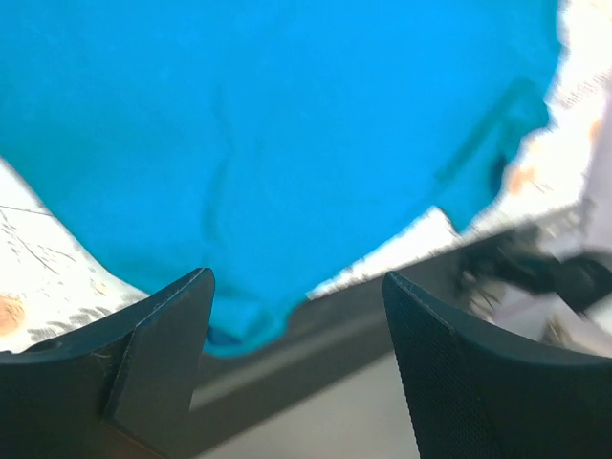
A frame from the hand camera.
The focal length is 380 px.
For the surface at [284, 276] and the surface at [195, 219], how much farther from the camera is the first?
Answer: approximately 61 mm
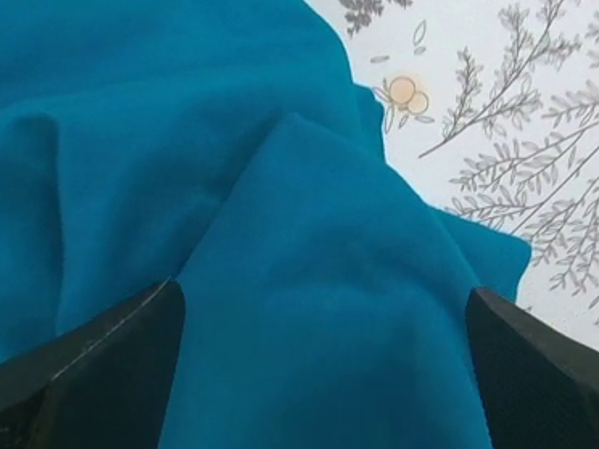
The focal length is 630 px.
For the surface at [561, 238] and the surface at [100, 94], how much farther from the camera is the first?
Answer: approximately 94 mm
